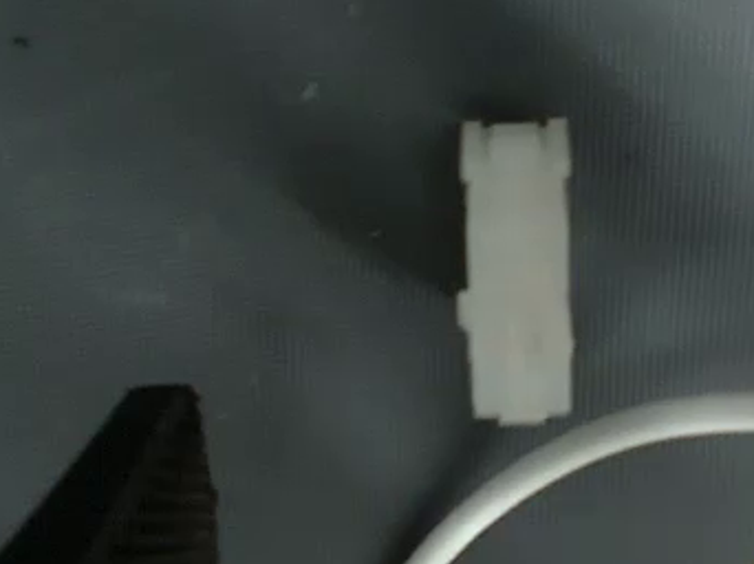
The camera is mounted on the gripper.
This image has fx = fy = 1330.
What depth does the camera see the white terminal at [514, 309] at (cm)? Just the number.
14.1
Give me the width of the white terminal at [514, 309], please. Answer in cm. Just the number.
1.0
